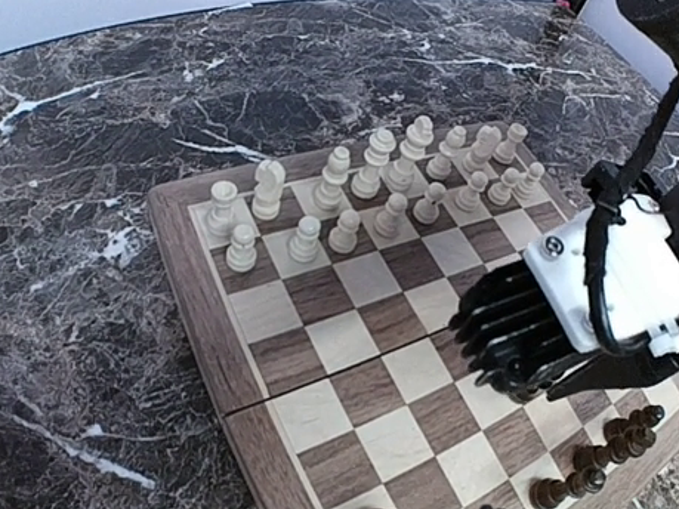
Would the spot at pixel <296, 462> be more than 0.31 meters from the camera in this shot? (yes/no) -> No.
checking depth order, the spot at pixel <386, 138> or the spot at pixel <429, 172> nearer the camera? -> The spot at pixel <386, 138>.
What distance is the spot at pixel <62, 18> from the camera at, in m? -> Roughly 0.398 meters.
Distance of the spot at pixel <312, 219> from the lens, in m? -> Roughly 0.265 meters.
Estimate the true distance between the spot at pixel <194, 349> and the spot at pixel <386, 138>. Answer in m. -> Roughly 0.155 meters.
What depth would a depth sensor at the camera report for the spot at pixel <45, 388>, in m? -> Roughly 0.231 meters.
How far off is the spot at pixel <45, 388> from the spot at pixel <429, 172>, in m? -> Roughly 0.273 meters.
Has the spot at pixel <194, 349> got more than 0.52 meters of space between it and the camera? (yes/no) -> No.
